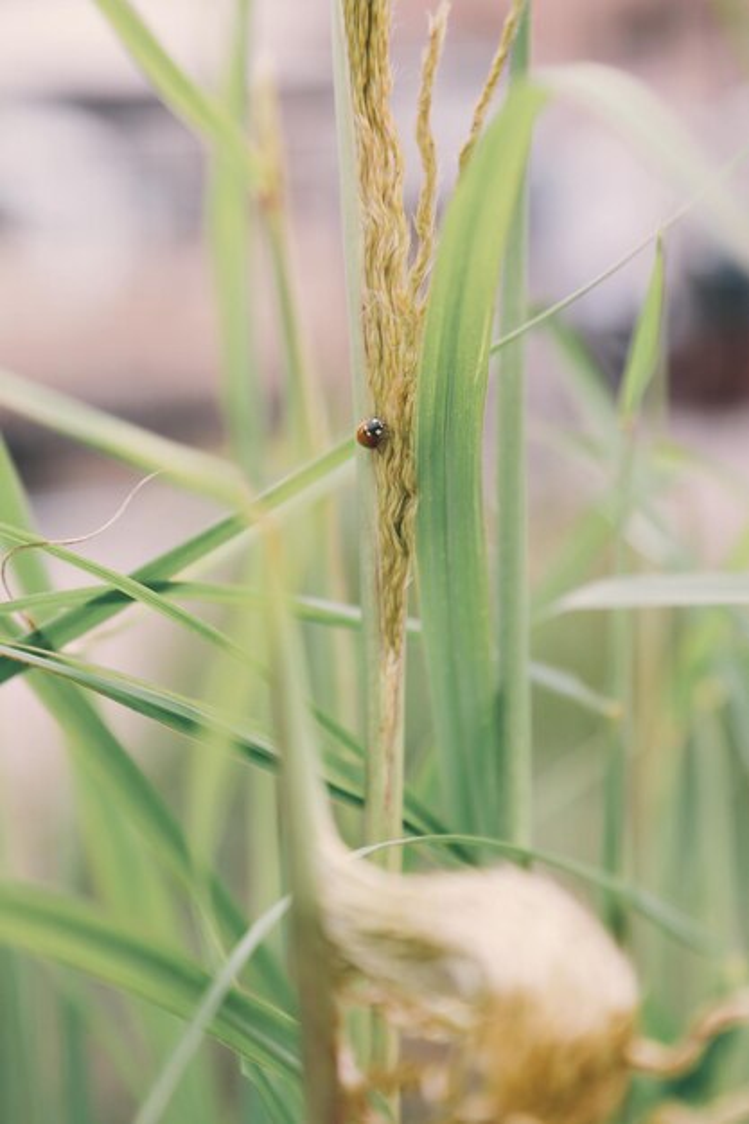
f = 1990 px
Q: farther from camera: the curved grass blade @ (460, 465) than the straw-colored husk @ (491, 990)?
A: yes
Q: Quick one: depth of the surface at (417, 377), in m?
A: 0.36
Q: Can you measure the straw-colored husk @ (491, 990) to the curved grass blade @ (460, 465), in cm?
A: 12
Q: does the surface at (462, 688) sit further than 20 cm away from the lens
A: yes
